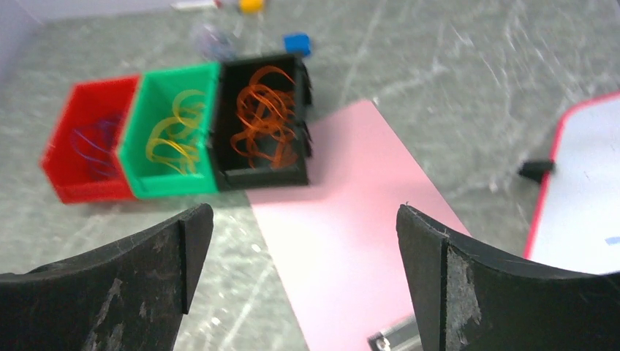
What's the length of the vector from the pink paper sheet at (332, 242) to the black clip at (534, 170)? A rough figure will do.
About 10 inches.
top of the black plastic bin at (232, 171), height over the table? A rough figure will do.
About 3 inches.
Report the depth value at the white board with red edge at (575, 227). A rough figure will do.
About 11 inches.
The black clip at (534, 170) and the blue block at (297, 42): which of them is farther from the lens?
The blue block.
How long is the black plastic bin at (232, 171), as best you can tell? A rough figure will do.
About 7 inches.
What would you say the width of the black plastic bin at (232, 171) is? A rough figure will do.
About 5 inches.
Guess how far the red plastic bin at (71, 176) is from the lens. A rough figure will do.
About 18 inches.
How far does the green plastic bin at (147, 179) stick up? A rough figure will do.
About 3 inches.
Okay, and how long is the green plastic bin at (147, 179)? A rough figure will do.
About 7 inches.
